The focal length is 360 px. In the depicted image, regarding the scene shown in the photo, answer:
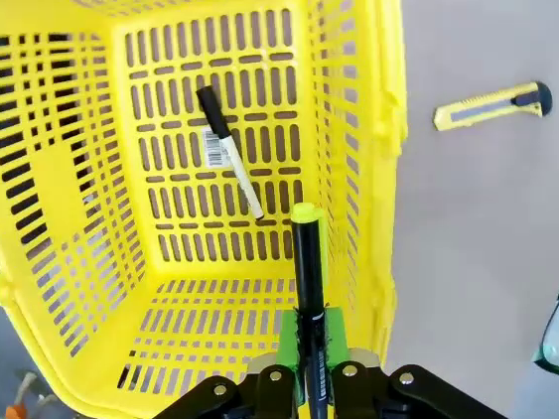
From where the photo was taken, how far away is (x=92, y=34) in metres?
0.269

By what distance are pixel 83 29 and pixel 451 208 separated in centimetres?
39.9

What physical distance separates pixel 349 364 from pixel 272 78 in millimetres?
269

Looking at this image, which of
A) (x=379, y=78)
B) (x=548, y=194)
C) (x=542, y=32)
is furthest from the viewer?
(x=548, y=194)

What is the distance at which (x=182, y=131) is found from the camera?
1.095 feet

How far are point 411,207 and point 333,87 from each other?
185 millimetres

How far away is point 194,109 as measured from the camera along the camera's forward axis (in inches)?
12.80

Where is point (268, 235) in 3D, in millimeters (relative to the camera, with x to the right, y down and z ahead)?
(-11, 27, 372)

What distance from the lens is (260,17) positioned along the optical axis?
0.946ft

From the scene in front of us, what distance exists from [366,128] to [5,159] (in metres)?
0.237

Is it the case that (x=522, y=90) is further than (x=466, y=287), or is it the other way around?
(x=466, y=287)

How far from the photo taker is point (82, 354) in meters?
0.264

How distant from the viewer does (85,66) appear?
26.9cm

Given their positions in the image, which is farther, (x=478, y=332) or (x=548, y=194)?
(x=478, y=332)

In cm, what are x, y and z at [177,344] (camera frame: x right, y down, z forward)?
(-9.5, 12.3, 30.5)

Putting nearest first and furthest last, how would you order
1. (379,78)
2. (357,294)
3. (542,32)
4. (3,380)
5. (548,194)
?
(379,78)
(357,294)
(542,32)
(548,194)
(3,380)

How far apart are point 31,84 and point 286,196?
0.253m

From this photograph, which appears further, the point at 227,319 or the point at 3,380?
the point at 3,380

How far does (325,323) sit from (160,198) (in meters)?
0.275

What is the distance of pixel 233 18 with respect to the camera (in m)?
0.290

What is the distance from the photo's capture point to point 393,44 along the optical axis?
0.422 feet

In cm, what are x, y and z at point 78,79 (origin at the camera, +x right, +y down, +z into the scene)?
(-17.2, -11.2, 26.2)

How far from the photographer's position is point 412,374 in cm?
9.5
